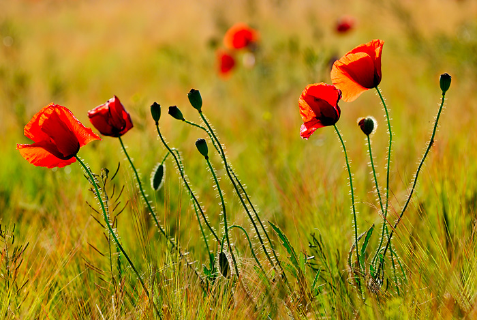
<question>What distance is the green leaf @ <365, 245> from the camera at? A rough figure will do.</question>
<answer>It's 68 centimetres away.</answer>
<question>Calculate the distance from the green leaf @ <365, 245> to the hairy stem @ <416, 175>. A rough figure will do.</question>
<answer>My estimate is 8 centimetres.</answer>
